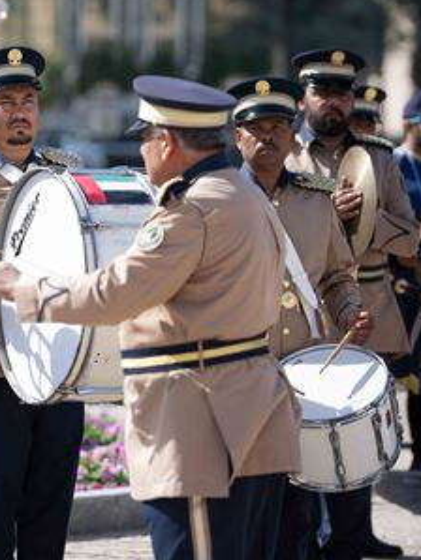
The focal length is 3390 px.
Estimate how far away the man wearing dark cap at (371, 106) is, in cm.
1802.8
